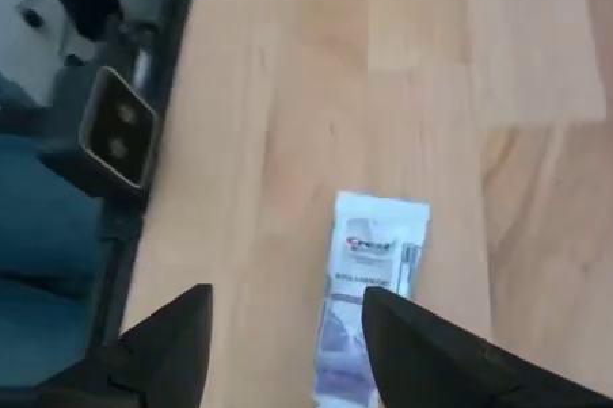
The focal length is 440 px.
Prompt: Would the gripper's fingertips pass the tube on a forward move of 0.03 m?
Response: no

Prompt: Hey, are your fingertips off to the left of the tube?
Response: yes

